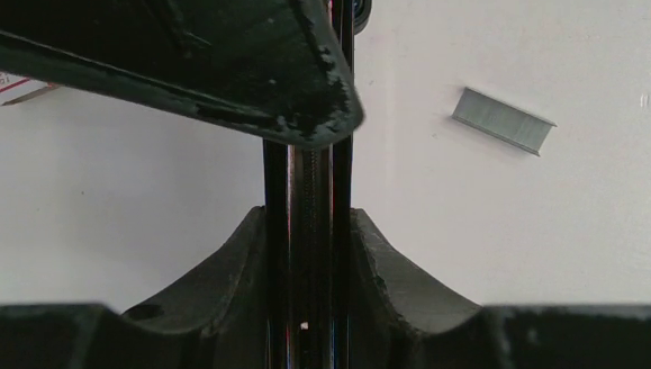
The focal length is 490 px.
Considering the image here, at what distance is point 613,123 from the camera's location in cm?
17.4

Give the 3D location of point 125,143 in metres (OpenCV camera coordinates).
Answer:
(-0.099, -0.020, 0.238)

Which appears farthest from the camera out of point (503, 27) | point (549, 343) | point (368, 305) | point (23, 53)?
point (503, 27)

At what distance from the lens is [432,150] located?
0.640 feet

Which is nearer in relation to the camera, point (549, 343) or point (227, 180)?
point (549, 343)

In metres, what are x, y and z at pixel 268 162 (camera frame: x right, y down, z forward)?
(-0.015, -0.006, 0.123)

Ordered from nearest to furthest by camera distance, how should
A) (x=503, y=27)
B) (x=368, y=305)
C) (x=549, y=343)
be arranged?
1. (x=549, y=343)
2. (x=368, y=305)
3. (x=503, y=27)

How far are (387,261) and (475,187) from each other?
106mm

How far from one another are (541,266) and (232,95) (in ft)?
0.523

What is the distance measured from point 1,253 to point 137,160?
0.122m

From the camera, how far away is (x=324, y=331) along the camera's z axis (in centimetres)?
13.3

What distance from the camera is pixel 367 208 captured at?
0.209m

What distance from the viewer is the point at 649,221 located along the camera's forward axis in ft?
0.587

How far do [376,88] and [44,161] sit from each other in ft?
0.605

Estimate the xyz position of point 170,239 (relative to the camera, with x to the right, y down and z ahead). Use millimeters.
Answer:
(-78, 27, 245)

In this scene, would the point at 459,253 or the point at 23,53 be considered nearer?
the point at 23,53

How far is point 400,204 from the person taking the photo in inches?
8.06

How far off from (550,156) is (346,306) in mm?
104

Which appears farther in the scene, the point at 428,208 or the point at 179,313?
the point at 428,208

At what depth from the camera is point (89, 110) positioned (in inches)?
9.42

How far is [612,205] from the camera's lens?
18.1cm

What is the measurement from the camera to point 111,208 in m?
0.251

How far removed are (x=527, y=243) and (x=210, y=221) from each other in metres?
0.142
